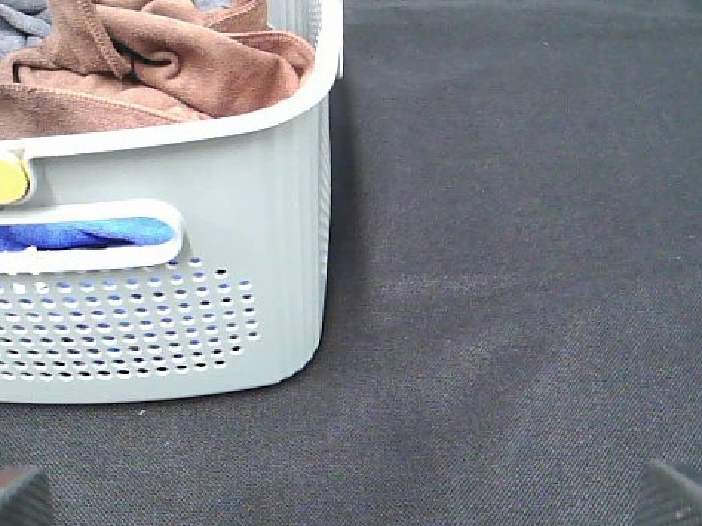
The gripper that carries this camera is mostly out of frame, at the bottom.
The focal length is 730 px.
<question>What's the left-right separation from the fingertips to the basket at (171, 297), in millimeters?</question>
<answer>left by 79</answer>
<question>How far must the end effector move forward until its tips are level with the basket at (171, 297), in millimeters? Digits only.</question>
<answer>230</answer>
